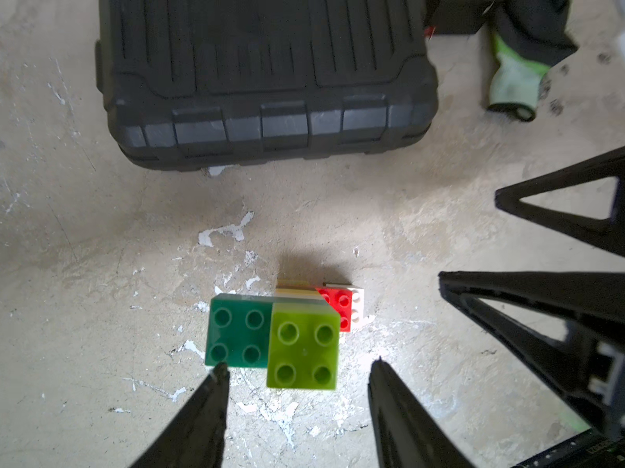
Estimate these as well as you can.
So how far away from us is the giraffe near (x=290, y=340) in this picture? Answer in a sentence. I'd estimate 0.113 metres.
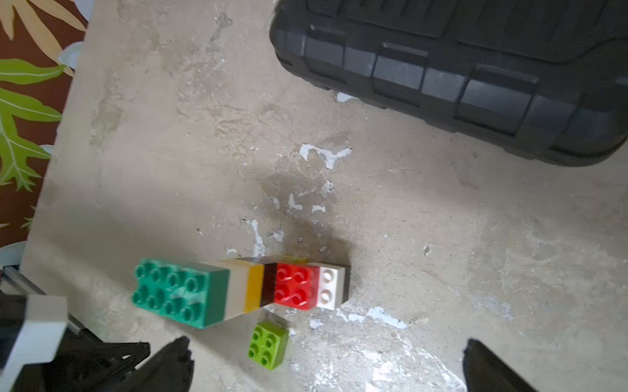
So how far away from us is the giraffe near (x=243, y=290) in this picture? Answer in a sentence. I'd estimate 0.204 metres.
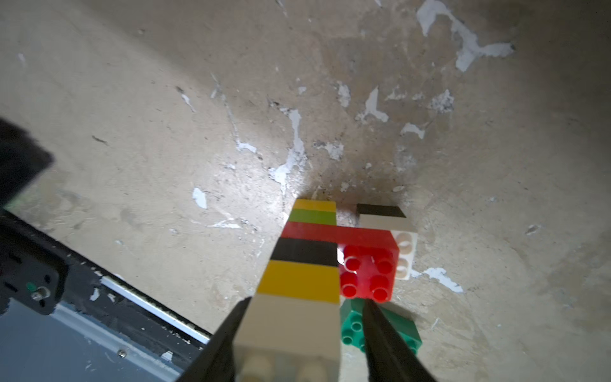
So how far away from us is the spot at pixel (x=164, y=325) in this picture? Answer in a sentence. I'd estimate 0.230 metres.
